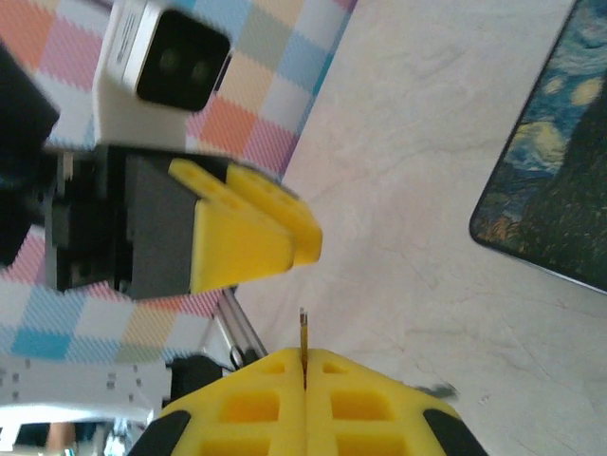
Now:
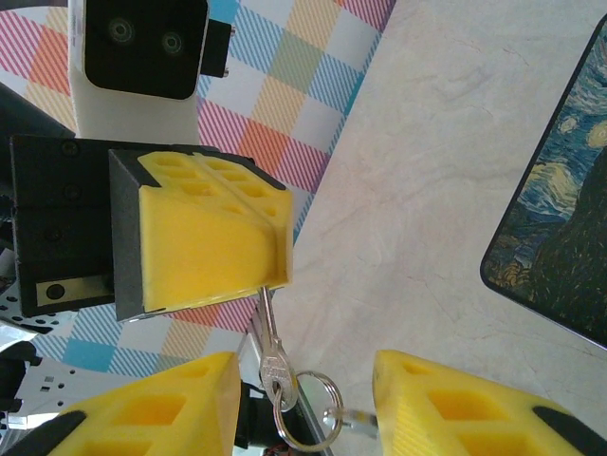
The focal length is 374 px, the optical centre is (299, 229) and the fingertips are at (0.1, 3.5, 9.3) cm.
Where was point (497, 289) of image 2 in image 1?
[486, 244]
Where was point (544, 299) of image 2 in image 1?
[535, 249]
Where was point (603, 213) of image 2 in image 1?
[589, 164]
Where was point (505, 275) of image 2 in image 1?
[495, 230]
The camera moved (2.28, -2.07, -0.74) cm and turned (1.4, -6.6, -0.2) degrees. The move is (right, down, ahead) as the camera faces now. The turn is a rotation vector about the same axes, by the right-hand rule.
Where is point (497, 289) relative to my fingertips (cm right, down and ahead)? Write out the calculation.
In image 1: (486, 244)
Lens distortion: small
Without the rotation = (486, 244) rotated by (-1.4, 6.6, 0.2) degrees = (544, 255)
Parallax in x = 544 - 497 = 47 px
Pixels from centre = 544 - 299 = 245 px
Depth = (focal length * move right - pixels from centre * move ahead) / parallax = (374 * 2.28 - 245 * (-0.74)) / 47 = (852.72 - (-181.3)) / 47 = 1034.02 / 47 = 22.0 cm
Right of the camera = (x - centre x) * depth / focal length = (497 - 299) * 22.0 / 374 = 11.6 cm
Down from the camera = (y - centre y) * depth / focal length = (289 - 229) * 22.0 / 374 = 3.5 cm
From the fingertips = (right, down, depth) - fingertips = (11.6, 3.5, 22.0) - (0.1, 3.5, 9.3) = (11.5, 0.0, 12.7) cm
Is that point where the fingertips would close? no
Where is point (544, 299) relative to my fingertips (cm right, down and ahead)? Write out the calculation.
In image 1: (535, 249)
Lens distortion: small
Without the rotation = (535, 249) rotated by (-1.4, 6.6, 0.2) degrees = (601, 261)
Parallax in x = 601 - 544 = 57 px
Pixels from centre = 601 - 299 = 302 px
Depth = (focal length * move right - pixels from centre * move ahead) / parallax = (374 * 2.28 - 302 * (-0.74)) / 57 = (852.72 - (-223.48)) / 57 = 1076.2 / 57 = 18.9 cm
Right of the camera: about 12.6 cm
Down from the camera: about 3.6 cm
From the fingertips = (right, down, depth) - fingertips = (12.6, 3.6, 18.9) - (0.1, 3.5, 9.3) = (12.5, 0.1, 9.6) cm
Is that point where the fingertips would close? no
